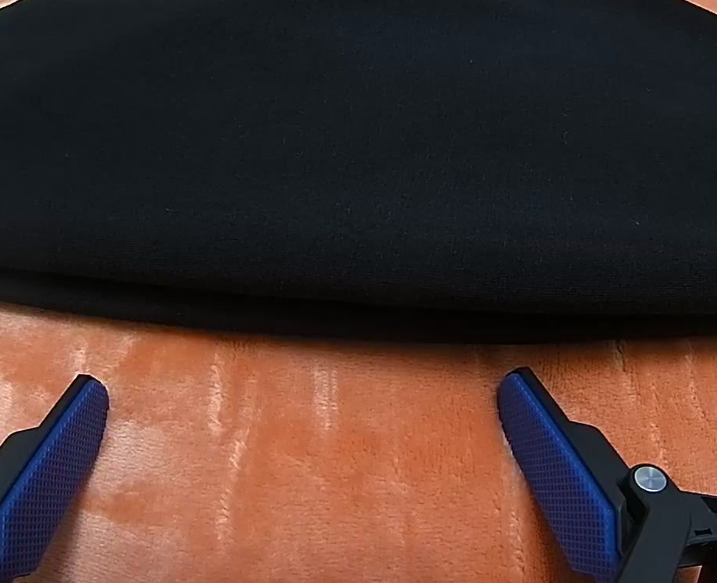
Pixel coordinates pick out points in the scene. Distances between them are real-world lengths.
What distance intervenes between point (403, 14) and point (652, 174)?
0.109m

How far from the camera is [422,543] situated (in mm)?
88

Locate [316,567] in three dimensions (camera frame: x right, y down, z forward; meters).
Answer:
(-0.007, 0.055, 0.085)

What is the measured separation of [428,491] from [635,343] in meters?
0.068

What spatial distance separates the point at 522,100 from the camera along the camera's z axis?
140mm

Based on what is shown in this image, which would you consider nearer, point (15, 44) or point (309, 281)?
point (309, 281)

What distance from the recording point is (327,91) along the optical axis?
0.140 metres

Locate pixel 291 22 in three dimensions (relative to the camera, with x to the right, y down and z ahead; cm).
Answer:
(-2.3, -10.0, 15.8)

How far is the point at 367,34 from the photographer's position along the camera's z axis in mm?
156

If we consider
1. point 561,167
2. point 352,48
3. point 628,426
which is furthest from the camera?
point 352,48

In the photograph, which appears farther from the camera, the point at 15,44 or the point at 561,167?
the point at 15,44

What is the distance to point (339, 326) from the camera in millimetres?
116

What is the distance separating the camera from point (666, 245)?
11.2cm

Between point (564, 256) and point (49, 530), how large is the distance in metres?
0.128

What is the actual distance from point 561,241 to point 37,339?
5.59 inches

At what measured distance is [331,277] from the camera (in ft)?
0.358

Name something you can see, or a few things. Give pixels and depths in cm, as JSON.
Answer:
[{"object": "orange plush blanket", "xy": [302, 502], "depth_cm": 9.3}, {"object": "black knit pants", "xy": [339, 143], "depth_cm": 12.9}]

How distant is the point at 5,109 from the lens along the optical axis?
13.8 centimetres
